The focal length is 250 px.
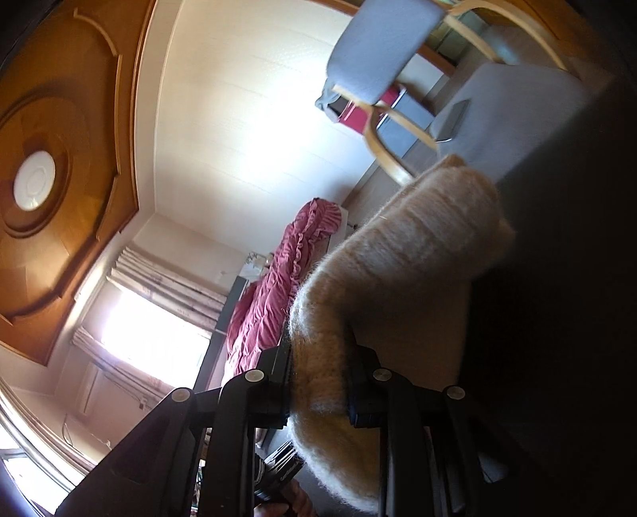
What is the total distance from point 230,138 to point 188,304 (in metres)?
2.261

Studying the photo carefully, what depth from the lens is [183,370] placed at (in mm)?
2600

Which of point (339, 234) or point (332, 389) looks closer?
point (332, 389)

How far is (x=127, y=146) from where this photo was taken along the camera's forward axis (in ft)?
7.016

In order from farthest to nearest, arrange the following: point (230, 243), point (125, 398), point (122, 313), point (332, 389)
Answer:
point (230, 243) > point (122, 313) > point (125, 398) > point (332, 389)

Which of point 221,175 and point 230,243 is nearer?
point 221,175

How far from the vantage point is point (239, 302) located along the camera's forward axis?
3.112 metres

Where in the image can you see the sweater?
(402, 254)

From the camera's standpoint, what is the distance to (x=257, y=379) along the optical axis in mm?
78

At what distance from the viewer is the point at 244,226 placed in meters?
3.575

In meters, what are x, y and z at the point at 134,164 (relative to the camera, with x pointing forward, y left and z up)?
(2.422, 2.399, 1.354)

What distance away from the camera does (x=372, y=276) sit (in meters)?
0.111

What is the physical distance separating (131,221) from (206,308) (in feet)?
5.962

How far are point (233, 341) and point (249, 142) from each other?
2.295 metres

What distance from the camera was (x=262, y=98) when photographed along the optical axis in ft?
6.762

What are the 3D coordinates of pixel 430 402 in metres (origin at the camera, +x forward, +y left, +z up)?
(0.066, -0.040, -0.046)

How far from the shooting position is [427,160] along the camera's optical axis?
1.525 m

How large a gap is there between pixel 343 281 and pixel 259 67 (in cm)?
264.0
